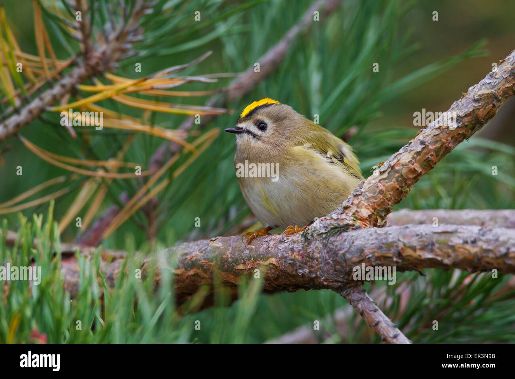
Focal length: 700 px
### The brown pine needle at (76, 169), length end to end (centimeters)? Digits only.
5.7

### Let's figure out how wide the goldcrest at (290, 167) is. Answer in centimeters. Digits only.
5.1

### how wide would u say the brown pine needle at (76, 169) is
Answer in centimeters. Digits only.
0.2

